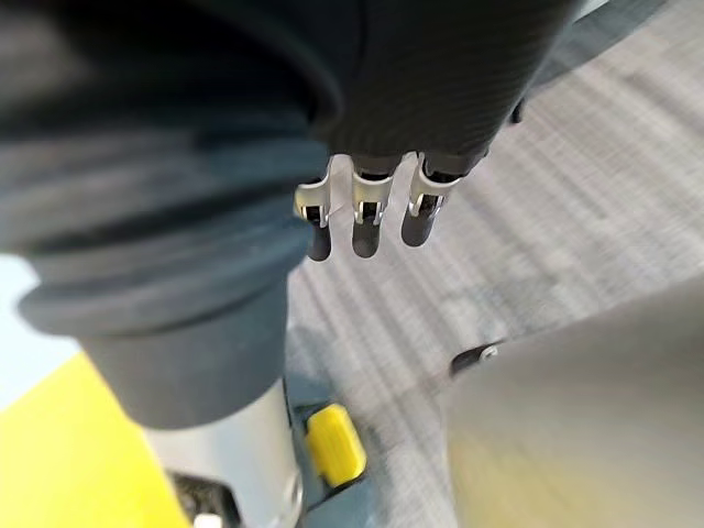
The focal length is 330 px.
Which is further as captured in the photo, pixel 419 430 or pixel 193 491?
pixel 419 430

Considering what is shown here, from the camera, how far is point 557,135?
609mm

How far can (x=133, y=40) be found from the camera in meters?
0.038

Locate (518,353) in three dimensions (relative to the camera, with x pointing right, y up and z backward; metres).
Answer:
(0.062, -0.027, -0.119)

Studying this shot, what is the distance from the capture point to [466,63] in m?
0.060

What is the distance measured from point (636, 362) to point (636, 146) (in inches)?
26.07

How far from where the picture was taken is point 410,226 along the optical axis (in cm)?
16.9

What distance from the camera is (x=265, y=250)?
57 millimetres

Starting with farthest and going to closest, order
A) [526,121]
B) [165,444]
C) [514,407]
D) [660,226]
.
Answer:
1. [526,121]
2. [660,226]
3. [514,407]
4. [165,444]

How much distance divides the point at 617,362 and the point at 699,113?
0.728 m

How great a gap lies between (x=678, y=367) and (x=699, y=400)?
1.9 cm

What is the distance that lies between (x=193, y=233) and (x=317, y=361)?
64.5cm

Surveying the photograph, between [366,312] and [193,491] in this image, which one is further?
[366,312]

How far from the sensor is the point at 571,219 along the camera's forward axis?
1.842ft

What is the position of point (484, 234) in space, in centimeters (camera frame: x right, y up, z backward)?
(25.9, 7.7, -61.0)

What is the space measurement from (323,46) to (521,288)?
60.0 cm

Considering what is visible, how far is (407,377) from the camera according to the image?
59.4cm

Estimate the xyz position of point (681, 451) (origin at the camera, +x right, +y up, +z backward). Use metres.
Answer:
(0.098, -0.051, -0.094)

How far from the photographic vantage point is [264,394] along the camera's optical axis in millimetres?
67

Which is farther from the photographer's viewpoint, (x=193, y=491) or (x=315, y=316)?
(x=315, y=316)

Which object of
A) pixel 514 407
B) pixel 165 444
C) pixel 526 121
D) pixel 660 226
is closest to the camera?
pixel 165 444

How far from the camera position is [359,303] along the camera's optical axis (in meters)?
0.668

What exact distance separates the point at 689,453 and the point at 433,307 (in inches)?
20.55
